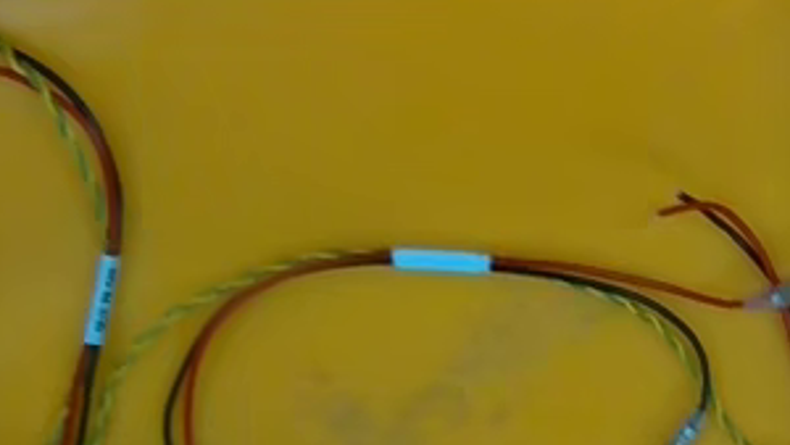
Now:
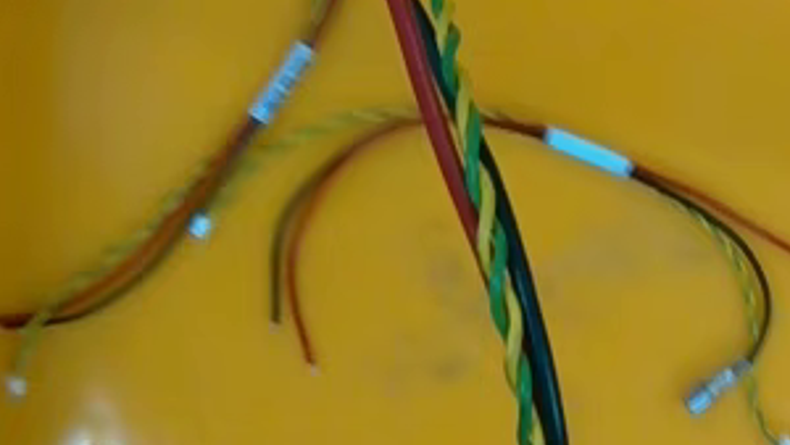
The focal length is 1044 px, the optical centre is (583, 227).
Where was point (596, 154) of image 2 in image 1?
[450, 259]
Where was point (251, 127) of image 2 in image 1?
[93, 353]
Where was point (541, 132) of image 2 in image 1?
[386, 257]
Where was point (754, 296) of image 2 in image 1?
[680, 343]
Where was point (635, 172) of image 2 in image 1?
[497, 264]
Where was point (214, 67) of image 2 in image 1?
[30, 307]
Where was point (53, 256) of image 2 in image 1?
out of view
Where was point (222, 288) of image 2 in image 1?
out of view
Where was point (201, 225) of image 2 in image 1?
out of view
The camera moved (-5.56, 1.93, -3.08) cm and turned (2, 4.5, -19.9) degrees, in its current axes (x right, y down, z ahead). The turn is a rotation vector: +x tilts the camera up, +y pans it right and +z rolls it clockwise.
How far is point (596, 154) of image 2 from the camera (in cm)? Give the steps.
In image 1: (450, 259)
Lens distortion: small
Without the rotation = (450, 259) rotated by (-2, -4.5, 19.9) degrees = (358, 233)
Shift in x = 358 − 596 = -238 px
Pixels from centre = 358 − 583 = -225 px
Depth = (focal length × move right − pixels from centre × move ahead) / shift = (1044 × (-5.56) − (-225) × (-3.08)) / (-238) = (-5804.64 − 693) / (-238) = -6497.64 / (-238) = 27.3 cm
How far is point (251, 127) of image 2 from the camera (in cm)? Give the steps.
In image 1: (93, 353)
Lens distortion: small
Without the rotation = (93, 353) rotated by (-2, -4.5, 19.9) degrees = (-32, 199)
Shift in x = -32 − 251 = -283 px
Pixels from centre = -32 − 583 = -615 px
Depth = (focal length × move right − pixels from centre × move ahead) / shift = (1044 × (-5.56) − (-615) × (-3.08)) / (-283) = (-5804.64 − 1894.2) / (-283) = -7698.84 / (-283) = 27.2 cm
